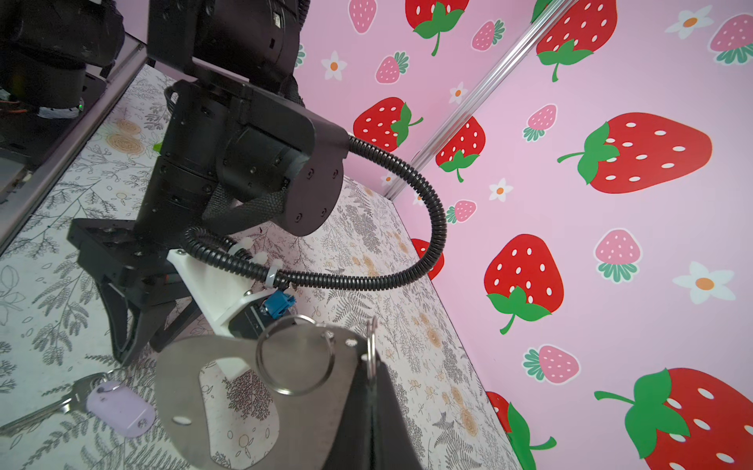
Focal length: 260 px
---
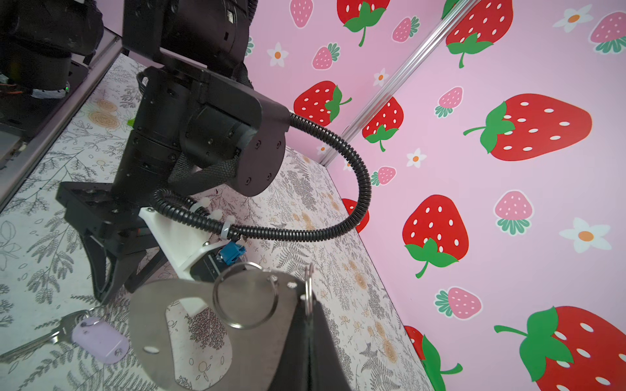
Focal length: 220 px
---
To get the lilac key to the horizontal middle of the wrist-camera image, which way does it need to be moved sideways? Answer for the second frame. right
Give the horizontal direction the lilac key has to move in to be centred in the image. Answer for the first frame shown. right
